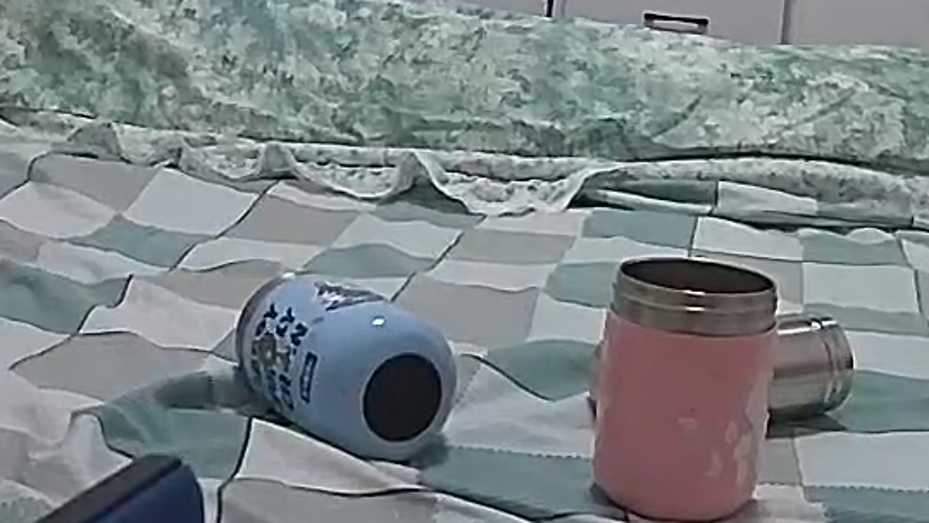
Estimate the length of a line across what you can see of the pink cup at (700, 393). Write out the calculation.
Actual span ≈ 8.2 cm
Opposite edges: (595, 380), (768, 402)
Apparent span = √((768 - 595)² + (402 - 380)²) = 174 px
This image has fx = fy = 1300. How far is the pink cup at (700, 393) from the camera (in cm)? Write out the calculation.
Distance = focal length · actual span / apparent span = 1300 · 8.2 / 174 = 61.3 cm
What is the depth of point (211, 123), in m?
1.340
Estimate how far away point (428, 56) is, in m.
1.461
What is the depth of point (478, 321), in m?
0.876
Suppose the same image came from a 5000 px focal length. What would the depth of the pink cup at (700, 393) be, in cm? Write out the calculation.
Distance = focal length · actual span / apparent span = 5000 · 8.2 / 174 = 235.6 cm
